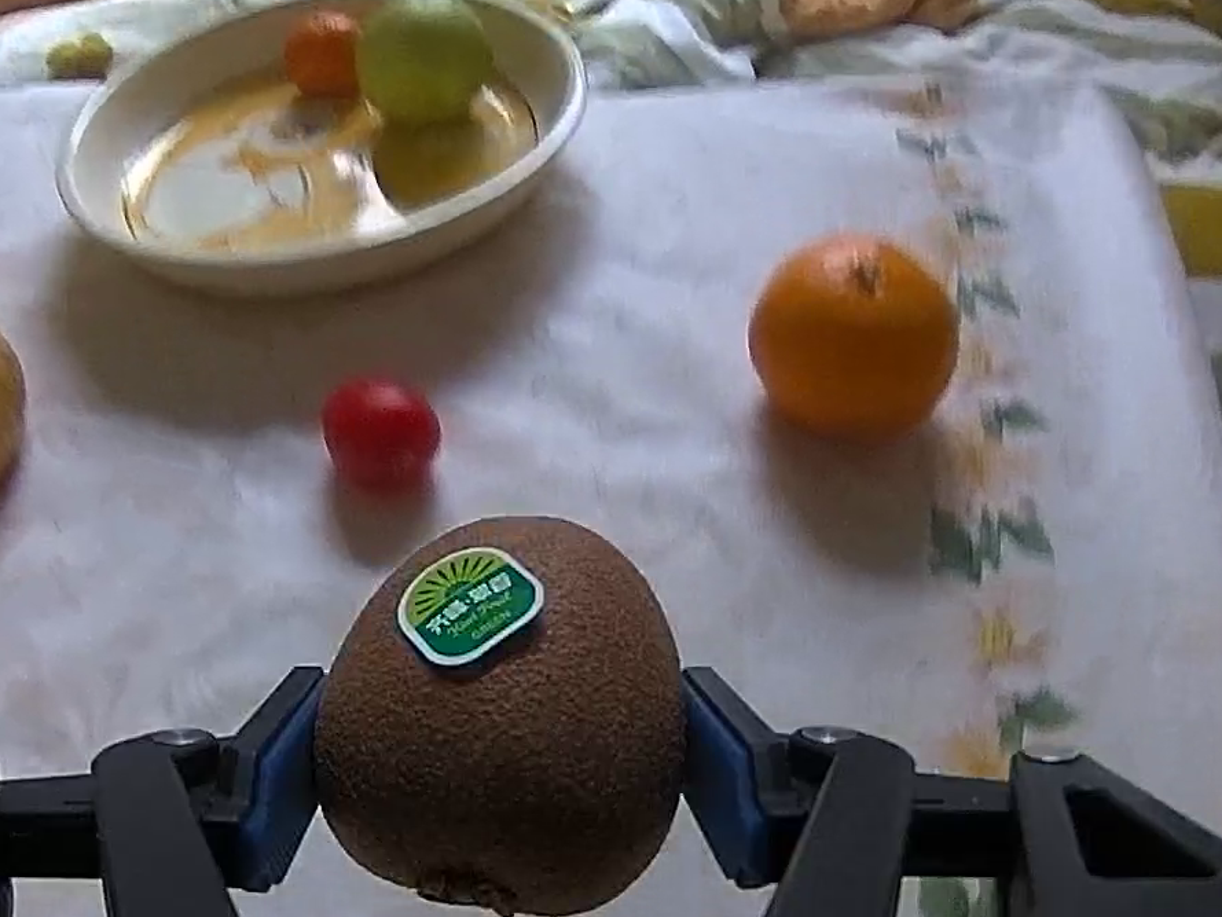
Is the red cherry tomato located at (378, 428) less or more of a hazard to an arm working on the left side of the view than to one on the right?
More.
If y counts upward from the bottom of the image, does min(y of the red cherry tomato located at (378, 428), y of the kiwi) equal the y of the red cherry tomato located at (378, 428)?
No.
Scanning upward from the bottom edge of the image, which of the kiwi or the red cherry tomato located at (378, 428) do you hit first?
The kiwi.
